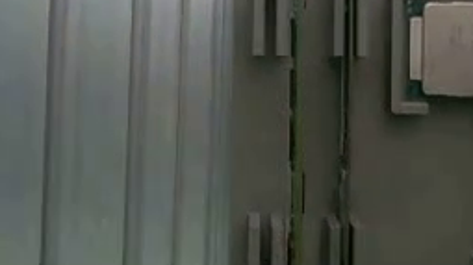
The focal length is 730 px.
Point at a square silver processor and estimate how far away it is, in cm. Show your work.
Position in the image: (466, 63)
Opposite edges: (466, 2), (466, 97)
Apparent size = 97 - 2 = 95 px
True size: about 4.3 cm
Distance from the camera = focal length * true size / apparent size = 730 * 4.3 / 95 = 33.0 cm
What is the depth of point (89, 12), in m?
0.352
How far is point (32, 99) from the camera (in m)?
0.349
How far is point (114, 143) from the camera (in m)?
0.350
